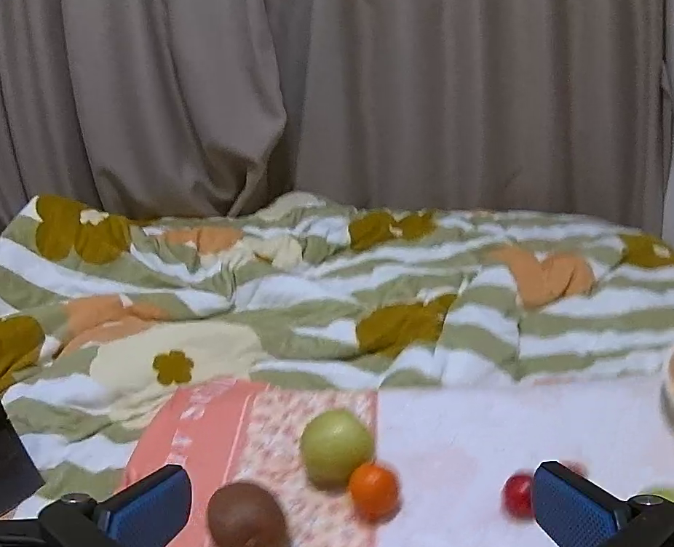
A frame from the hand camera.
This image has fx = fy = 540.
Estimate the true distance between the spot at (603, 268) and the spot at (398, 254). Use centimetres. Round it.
45 centimetres
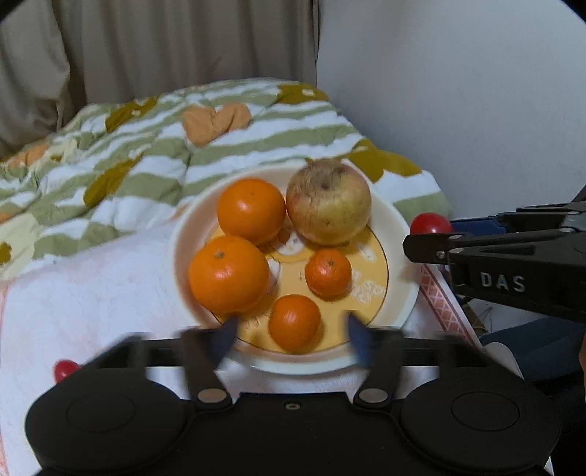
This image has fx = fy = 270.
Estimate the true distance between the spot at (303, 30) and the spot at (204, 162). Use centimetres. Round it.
85 centimetres
